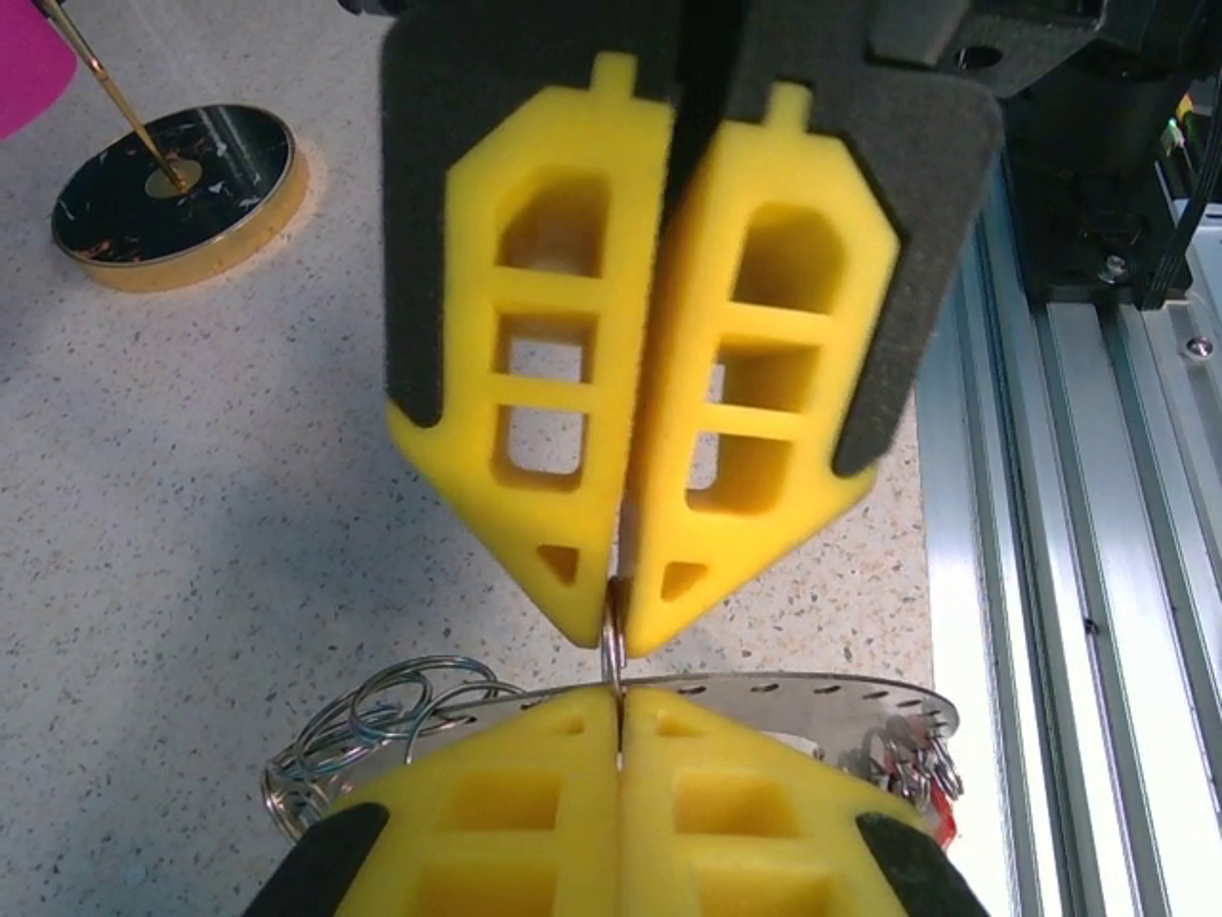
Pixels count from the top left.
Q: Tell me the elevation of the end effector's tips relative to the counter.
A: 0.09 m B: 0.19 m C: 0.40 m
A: B
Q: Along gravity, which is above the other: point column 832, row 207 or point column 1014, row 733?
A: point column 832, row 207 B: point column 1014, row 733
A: A
